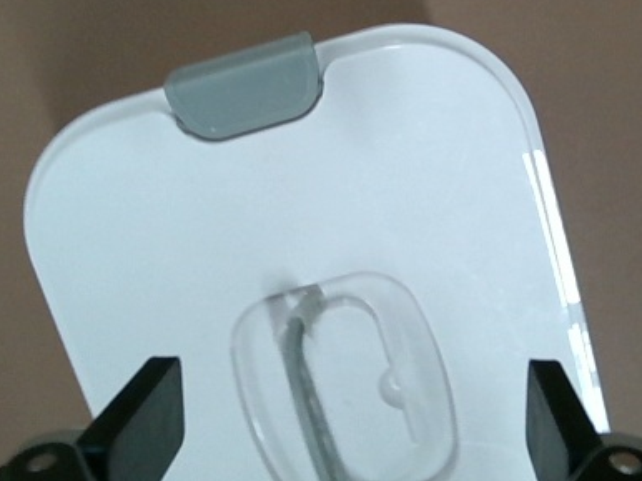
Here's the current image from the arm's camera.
**Counting pixel rows from the top of the image, which of the lid at (355, 182) or the handle at (348, 388) has the lower row index?**
The lid.

**Sweeping upward from the bottom border of the picture, would the lid at (355, 182) be reached before the handle at (348, 388)?**
No.

